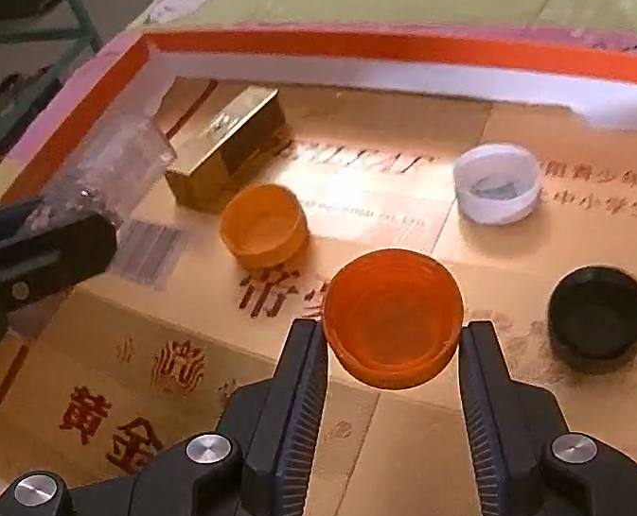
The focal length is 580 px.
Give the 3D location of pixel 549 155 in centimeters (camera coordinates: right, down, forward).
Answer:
(8.6, -3.8, 20.5)

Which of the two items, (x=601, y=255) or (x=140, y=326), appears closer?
(x=601, y=255)

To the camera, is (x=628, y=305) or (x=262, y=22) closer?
(x=628, y=305)

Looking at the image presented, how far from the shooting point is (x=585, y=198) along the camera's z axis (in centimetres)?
18.7

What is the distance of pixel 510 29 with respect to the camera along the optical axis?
26.5 centimetres

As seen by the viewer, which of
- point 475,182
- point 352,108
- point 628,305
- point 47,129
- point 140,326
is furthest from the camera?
point 47,129

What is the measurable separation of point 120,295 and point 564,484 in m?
0.188

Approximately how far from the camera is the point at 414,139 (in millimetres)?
230

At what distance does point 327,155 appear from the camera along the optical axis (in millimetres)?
239

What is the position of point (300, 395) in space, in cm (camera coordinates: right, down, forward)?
(-0.3, 2.3, 9.6)

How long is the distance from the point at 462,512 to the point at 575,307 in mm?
66

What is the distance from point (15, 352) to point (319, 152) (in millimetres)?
158

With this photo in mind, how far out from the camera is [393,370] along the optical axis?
0.117m

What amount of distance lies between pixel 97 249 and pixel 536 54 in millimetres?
171

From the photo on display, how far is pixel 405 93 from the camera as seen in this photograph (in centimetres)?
24.8

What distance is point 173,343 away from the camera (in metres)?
0.204

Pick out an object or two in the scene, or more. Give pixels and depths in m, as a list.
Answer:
- black cap [600, 315]: 0.150 m
- gold pack [225, 159]: 0.234 m
- orange bottle cap [395, 315]: 0.124 m
- smaller orange cap [264, 220]: 0.206 m
- white cap [497, 182]: 0.190 m

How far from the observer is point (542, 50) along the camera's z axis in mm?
201
